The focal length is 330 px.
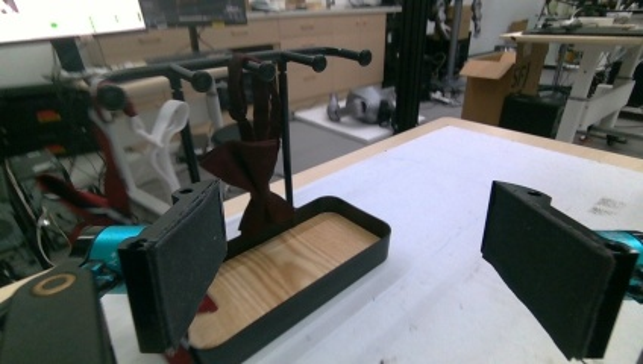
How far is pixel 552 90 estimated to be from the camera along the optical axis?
3.13m

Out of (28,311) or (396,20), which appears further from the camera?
(396,20)

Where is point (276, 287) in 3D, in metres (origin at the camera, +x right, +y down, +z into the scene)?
(-0.038, 0.090, 0.281)

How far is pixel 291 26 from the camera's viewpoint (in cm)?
267.8

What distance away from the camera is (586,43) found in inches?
59.91

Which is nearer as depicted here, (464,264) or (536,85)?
(464,264)

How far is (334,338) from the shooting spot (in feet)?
0.81

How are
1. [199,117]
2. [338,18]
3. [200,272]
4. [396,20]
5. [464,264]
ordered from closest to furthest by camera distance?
[200,272] < [464,264] < [199,117] < [338,18] < [396,20]

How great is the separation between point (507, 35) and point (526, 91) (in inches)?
25.01

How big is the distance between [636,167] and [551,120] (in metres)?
1.62

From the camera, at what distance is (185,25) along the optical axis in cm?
162.6

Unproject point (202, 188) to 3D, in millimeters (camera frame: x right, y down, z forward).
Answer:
(-34, 2, 92)

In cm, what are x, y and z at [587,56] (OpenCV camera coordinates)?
(131.5, -61.9, 161.6)

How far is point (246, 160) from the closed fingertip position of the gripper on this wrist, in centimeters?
15.1

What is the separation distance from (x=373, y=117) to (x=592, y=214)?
2.17 metres

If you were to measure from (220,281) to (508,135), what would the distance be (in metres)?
0.61

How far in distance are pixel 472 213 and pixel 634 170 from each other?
28.6 cm

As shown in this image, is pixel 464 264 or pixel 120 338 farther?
pixel 464 264

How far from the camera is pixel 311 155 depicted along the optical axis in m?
2.12

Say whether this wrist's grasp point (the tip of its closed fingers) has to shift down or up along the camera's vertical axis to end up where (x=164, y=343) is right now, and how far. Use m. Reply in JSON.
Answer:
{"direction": "down", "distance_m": 0.026}

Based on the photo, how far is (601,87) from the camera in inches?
74.40

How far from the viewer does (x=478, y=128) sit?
26.92 inches

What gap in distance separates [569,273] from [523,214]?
18mm

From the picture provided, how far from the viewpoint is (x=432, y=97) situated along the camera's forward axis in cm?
320.1

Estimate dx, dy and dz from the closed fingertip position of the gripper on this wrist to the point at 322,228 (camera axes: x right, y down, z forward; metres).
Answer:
(-0.009, 0.042, 0.242)

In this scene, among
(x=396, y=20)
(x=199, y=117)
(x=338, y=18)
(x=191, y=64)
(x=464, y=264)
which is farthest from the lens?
(x=396, y=20)

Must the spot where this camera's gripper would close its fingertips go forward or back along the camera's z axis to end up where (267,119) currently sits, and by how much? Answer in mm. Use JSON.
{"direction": "forward", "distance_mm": 136}
